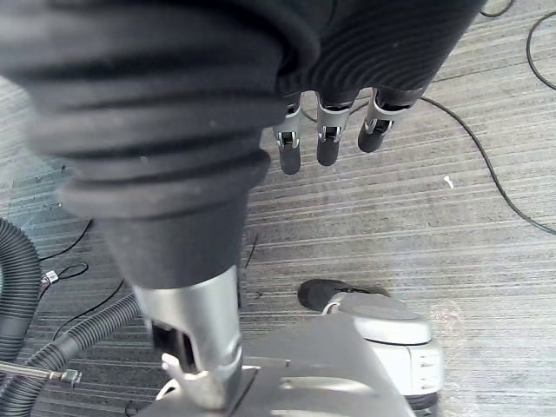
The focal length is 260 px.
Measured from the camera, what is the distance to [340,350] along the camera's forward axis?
0.120m

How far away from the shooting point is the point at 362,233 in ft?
2.019

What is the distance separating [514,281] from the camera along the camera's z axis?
52.1 centimetres

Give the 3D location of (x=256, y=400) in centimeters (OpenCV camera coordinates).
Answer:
(-0.5, 6.2, 9.0)

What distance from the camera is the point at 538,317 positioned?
1.640 ft

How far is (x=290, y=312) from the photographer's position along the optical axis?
0.629 metres

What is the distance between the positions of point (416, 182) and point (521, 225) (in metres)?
0.215

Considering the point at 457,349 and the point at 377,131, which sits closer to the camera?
the point at 377,131

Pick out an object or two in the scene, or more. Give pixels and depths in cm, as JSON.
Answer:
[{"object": "floor", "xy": [452, 252], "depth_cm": 55.9}]

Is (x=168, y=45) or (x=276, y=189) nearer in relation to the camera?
(x=168, y=45)

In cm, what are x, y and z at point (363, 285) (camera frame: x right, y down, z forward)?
(20.8, 14.9, 59.4)

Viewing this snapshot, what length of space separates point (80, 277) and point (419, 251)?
3.146 feet

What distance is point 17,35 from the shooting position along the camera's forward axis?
33 mm

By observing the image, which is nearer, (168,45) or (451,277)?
(168,45)

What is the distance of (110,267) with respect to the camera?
2.614ft

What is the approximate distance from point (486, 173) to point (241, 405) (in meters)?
0.696

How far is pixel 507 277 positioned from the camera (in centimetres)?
52.5

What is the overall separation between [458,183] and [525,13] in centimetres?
47.4
